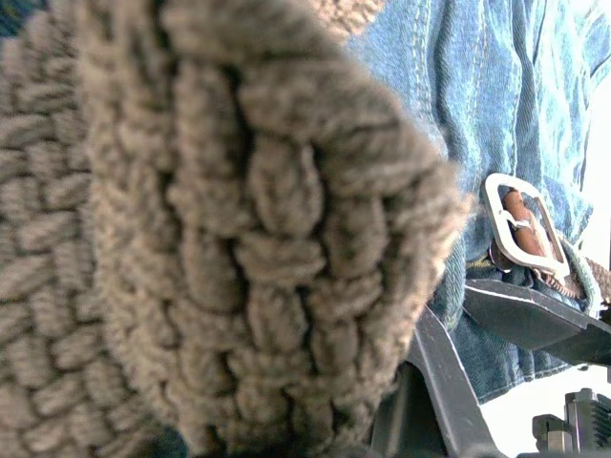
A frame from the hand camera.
**Question:** From where the camera sits, does the spot at (528,158) lie nearer than the buckle @ (520,230)? Answer yes or no.
**Answer:** No

**Question:** From where the camera sits, does the spot at (577,439) lie nearer than the spot at (475,68)? Answer yes or no.
**Answer:** Yes

**Question:** From where the camera sits, does the spot at (509,224) lie nearer than the spot at (510,156)? Answer yes or no.
**Answer:** Yes

**Question:** What's the range from the camera to the spot at (218,157)?
**Answer:** About 44 millimeters

**Question:** In this picture, how far from the camera is the spot at (247,341)?
**Answer:** About 51 millimeters

